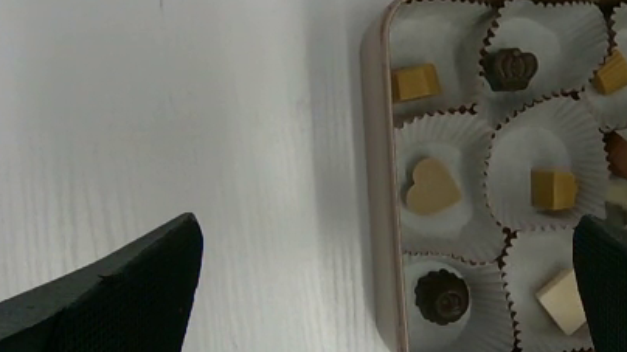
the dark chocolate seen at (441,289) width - 2.7 cm
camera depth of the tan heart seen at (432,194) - 31.3 cm
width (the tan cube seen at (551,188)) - 2.3 cm
